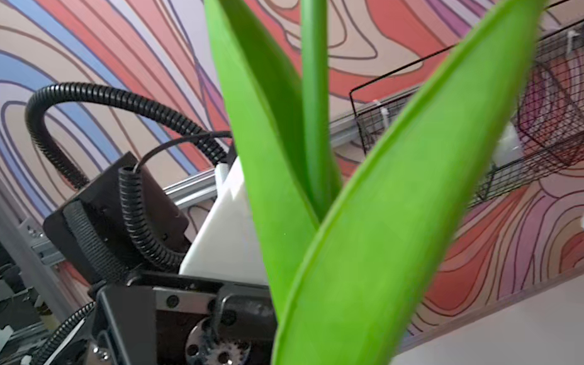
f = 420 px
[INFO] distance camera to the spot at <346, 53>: 58 cm.
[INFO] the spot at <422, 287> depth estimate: 7 cm.
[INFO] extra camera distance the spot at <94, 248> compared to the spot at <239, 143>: 17 cm.
